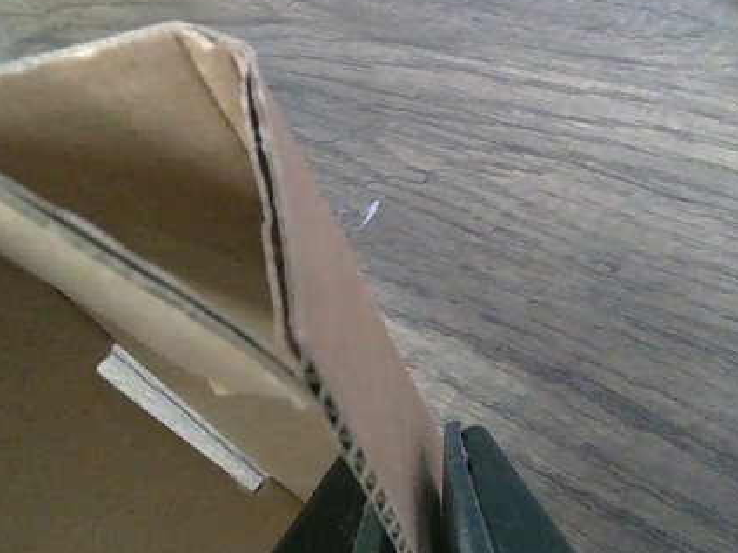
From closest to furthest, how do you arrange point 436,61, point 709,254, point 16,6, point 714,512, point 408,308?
point 714,512 → point 709,254 → point 408,308 → point 436,61 → point 16,6

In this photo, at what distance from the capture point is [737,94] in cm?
19.8

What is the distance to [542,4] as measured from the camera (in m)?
0.257

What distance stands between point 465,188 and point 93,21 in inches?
10.95

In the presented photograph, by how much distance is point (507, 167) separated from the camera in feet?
0.700

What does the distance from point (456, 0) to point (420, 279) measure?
141 mm

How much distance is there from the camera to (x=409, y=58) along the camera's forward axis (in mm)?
264

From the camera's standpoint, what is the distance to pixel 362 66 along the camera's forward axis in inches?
10.66

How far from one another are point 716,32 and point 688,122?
0.044 meters

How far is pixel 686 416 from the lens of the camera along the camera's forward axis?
0.152 m

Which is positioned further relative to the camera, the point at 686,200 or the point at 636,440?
the point at 686,200

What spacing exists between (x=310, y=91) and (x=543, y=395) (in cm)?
16.3

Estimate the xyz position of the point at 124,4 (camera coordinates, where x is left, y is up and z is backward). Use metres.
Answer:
(0.139, 0.155, -0.383)

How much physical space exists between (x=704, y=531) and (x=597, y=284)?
0.065m

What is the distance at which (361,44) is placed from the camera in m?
0.281

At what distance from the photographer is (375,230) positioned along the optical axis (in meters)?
0.217

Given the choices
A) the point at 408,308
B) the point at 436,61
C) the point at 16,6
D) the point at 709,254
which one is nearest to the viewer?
the point at 709,254

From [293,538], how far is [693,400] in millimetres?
119

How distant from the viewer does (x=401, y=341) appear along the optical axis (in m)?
0.190

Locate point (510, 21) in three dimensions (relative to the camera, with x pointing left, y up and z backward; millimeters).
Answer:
(-56, 100, -256)

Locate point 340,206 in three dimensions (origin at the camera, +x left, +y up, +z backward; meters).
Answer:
(0.009, 0.024, -0.229)

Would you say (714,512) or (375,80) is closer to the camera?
(714,512)

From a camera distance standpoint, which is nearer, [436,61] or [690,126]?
[690,126]
